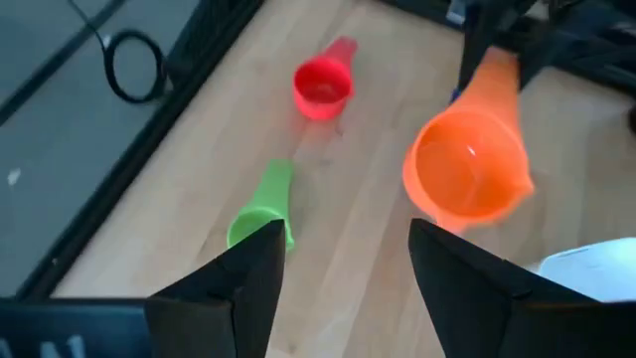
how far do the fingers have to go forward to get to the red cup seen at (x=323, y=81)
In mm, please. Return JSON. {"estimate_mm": 362}
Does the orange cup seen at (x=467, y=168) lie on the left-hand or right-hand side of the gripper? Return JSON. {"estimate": "right"}
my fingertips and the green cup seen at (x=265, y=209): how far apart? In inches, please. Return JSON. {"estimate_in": 10}
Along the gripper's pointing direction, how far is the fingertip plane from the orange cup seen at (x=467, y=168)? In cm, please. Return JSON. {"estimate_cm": 13}
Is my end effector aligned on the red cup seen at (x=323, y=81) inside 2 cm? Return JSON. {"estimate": false}
